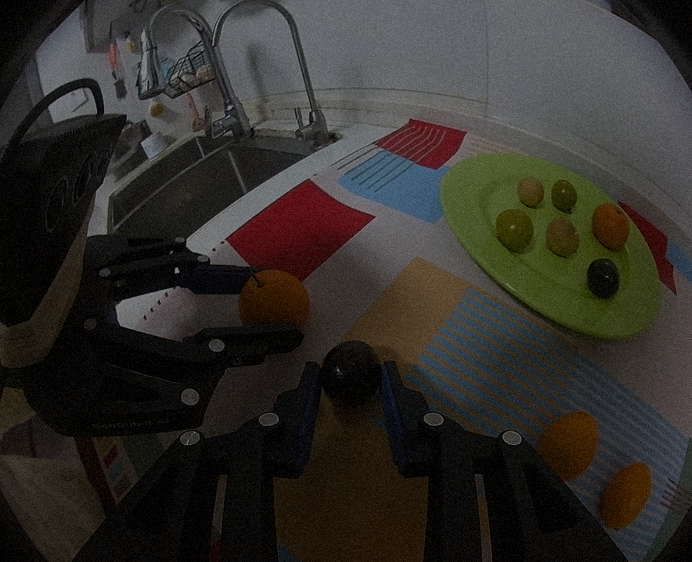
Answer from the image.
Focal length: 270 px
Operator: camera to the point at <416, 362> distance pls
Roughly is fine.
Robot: The point at <416, 362> lies at roughly 0.13 m from the camera.
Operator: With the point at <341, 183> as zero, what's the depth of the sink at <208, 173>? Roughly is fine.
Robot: Along the optical axis, the sink at <208, 173> lies beyond the point at <341, 183> by 0.19 m.
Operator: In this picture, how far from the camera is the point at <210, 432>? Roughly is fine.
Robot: The z-distance from the camera to the point at <210, 432> is 0.12 m.
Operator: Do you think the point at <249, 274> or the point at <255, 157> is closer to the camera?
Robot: Looking at the point at <249, 274> and the point at <255, 157>, what sits nearer the lens is the point at <249, 274>.
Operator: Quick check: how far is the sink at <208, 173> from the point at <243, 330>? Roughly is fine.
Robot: The direct distance between the sink at <208, 173> and the point at <243, 330> works out to 0.46 m.
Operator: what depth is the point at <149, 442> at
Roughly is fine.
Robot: The point at <149, 442> sits 0.12 m from the camera.
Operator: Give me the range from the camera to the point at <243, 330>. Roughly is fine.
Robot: The camera is separated from the point at <243, 330> by 0.11 m.
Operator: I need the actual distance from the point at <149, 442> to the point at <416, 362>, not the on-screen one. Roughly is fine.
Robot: The estimated distance from the point at <416, 362> to the point at <149, 442> is 0.18 m.
